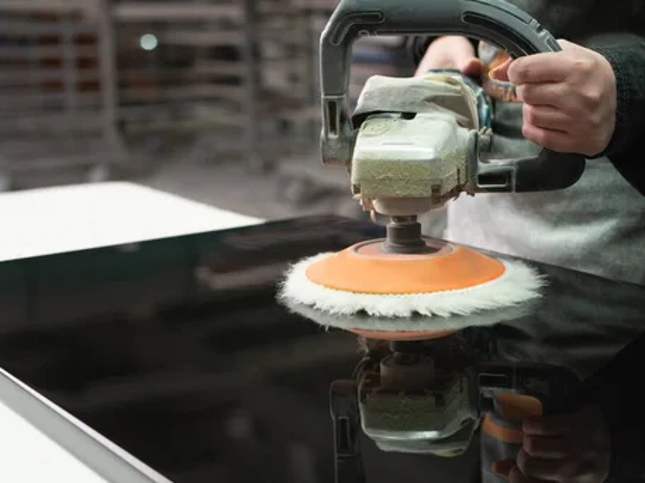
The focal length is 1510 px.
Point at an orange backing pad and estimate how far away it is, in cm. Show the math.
Location: (403, 269)
Endpoints: (306, 271), (503, 268)
Size in pixels = √((503 - 306)² + (271 - 268)²) = 197 px
Actual size ≈ 15.1 cm
Distance from the camera = focal length × actual size / size in pixels = 1510 × 15.1 / 197 = 115.7 cm
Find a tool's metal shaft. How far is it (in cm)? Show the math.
Location: (406, 237)
Endpoints: (389, 223), (430, 252)
Size in pixels = √((430 - 389)² + (252 - 223)²) = 50 px
Actual size ≈ 3.9 cm
Distance from the camera = focal length × actual size / size in pixels = 1510 × 3.9 / 50 = 117.8 cm
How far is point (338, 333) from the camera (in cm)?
110.2
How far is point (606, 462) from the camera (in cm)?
88.1
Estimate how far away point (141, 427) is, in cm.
94.0
